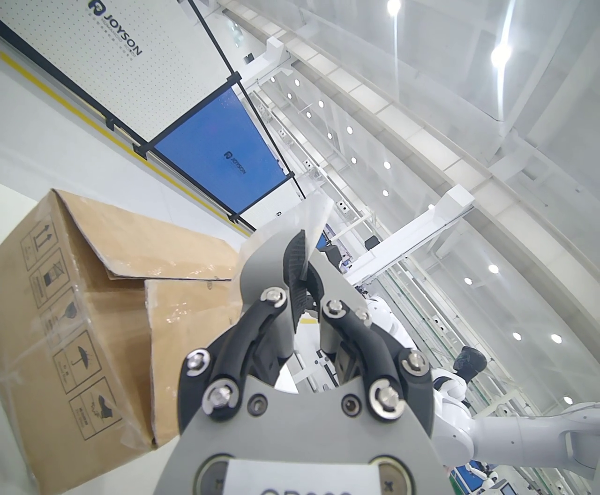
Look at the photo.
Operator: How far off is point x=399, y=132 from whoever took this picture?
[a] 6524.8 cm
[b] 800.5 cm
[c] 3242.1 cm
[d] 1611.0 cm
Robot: [b] 800.5 cm
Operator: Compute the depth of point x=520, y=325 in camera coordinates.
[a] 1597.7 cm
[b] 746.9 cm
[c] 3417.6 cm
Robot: [b] 746.9 cm
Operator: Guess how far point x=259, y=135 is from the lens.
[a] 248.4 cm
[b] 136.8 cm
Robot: [a] 248.4 cm
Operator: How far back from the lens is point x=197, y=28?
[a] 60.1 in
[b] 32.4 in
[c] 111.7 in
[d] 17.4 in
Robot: [a] 60.1 in
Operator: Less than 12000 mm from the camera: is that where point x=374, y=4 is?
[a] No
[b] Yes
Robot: [b] Yes
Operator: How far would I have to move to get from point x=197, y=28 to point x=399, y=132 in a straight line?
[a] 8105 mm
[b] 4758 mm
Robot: [a] 8105 mm
